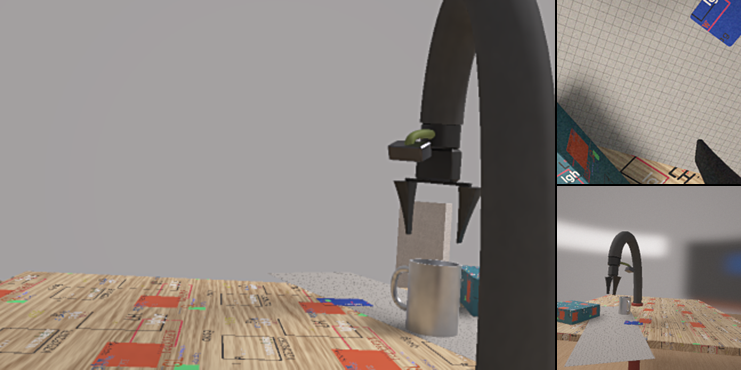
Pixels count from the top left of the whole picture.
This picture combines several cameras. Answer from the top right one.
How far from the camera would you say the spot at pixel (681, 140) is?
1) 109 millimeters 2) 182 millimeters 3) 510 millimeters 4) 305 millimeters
4) 305 millimeters
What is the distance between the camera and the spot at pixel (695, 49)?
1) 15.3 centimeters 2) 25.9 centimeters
2) 25.9 centimeters
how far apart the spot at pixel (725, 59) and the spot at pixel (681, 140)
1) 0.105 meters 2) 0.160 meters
1) 0.105 meters
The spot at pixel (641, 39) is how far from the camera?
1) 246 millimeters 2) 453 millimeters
1) 246 millimeters
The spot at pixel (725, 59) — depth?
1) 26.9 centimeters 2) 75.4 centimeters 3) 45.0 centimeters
1) 26.9 centimeters
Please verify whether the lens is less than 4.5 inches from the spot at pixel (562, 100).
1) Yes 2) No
2) No
